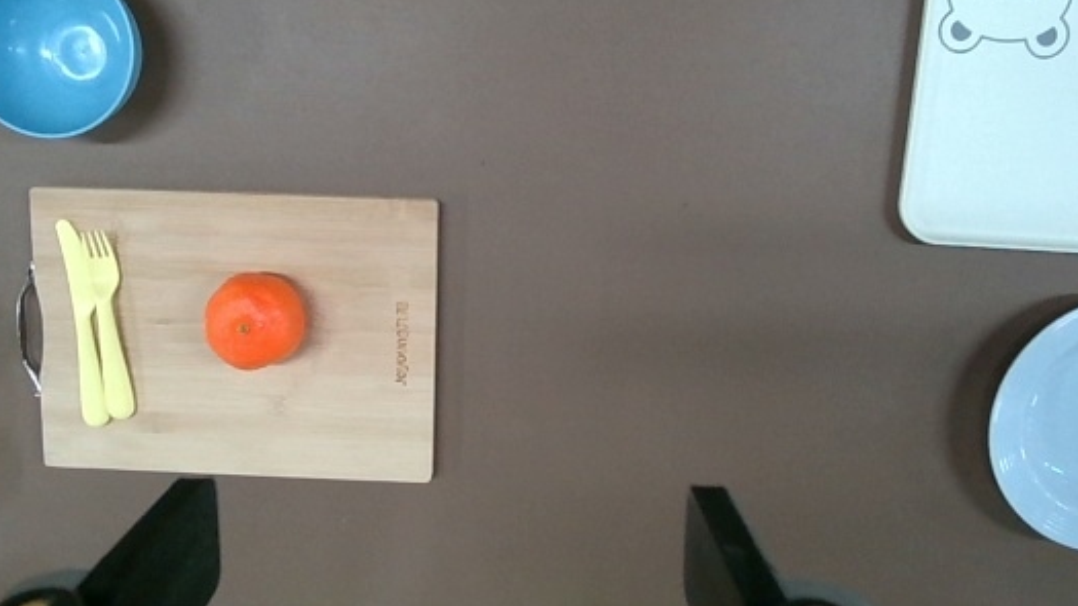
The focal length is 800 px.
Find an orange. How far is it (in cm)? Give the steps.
Position in the image: (259, 319)
Endpoints: (204, 320), (309, 320)
Size in the image = 309 - 204 = 105 px
Actual size: about 7.7 cm
Depth = focal length * actual size / size in the image = 800 * 7.7 / 105 = 58.7 cm
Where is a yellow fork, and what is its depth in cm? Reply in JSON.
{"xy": [111, 348], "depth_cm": 64.7}
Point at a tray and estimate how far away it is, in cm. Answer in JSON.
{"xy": [1031, 136], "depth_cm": 63.3}
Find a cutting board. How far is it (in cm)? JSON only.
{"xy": [352, 346], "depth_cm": 65.3}
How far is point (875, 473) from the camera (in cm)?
67.6
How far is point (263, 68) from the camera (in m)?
0.635
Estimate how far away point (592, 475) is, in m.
0.677
